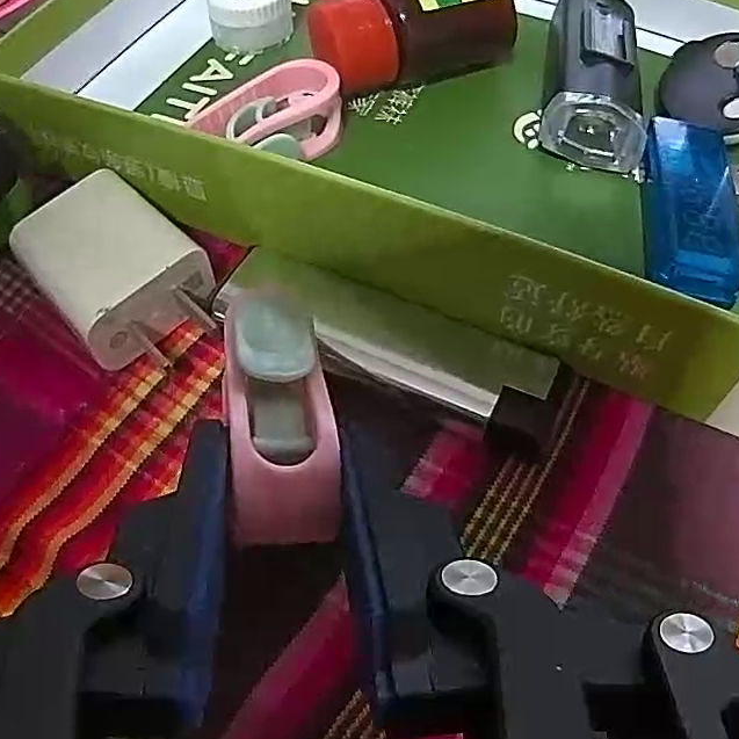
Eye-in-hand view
Operator: To get to the white cap at (246, 14), which way along the depth axis does the blue USB stick at (693, 217) move, closer to the camera or farther from it?
Robot: farther
Operator: Which way along the image's horizontal axis does the red-capped brown bottle at (420, 26) need to go to meet the white charger plug at (113, 269)? Reply with left or right.
Robot: left
Operator: To bring the white charger plug at (113, 269) to the black key fob at (722, 89), should the robot move it toward the left or the right side of the image?
Robot: right
Operator: To reach the pink clip at (283, 455), which vertical direction in the picture must the white charger plug at (113, 269) travel?
Robot: down
Operator: If someone dragged the pink clip at (283, 455) to the white cap at (246, 14), would that drag bring the object closer to the camera or farther from it?
Robot: farther
Operator: Would the white charger plug at (113, 269) be too wide to fit between fingers spread 20 mm apart? (Y/N)
Robot: Y
